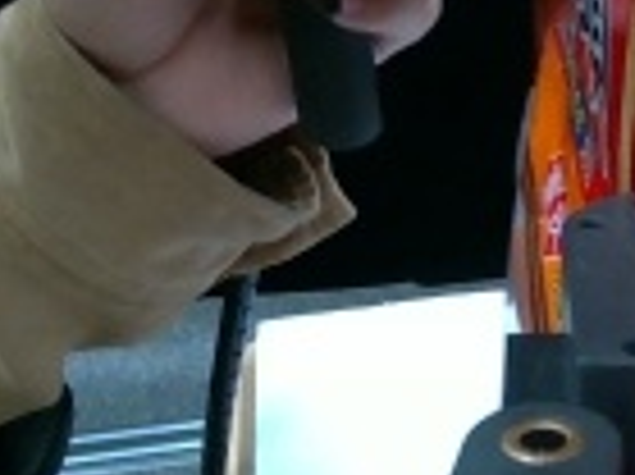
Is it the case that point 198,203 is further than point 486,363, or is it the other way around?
point 486,363

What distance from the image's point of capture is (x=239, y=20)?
0.303m

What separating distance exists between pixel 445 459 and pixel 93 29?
249 mm

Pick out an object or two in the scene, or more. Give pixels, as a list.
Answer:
- bag (623, 47)

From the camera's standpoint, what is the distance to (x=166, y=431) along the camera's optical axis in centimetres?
146.9

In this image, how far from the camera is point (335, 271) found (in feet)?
4.236

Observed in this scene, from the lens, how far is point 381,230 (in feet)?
4.134

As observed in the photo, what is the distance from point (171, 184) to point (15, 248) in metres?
0.057

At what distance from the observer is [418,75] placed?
1.147 m

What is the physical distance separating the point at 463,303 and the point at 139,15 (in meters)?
0.301

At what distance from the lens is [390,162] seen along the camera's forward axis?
3.959 feet

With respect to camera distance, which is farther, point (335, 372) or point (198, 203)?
point (335, 372)

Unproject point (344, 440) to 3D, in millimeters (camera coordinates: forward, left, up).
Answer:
(472, -14, -94)

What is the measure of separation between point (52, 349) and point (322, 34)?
0.533 feet

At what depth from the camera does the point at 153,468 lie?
4.634ft

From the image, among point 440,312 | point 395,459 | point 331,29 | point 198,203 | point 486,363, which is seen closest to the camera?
point 331,29

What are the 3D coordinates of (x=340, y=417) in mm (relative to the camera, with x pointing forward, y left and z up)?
(484, -13, -85)

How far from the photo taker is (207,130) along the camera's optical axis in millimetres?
323
